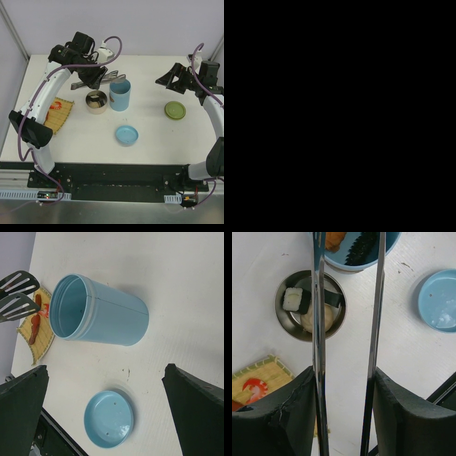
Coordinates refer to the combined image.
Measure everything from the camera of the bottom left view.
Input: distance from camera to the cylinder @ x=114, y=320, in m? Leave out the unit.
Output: 0.323
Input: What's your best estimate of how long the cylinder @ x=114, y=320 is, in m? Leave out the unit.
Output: 0.182
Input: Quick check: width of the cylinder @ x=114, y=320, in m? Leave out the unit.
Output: 0.093
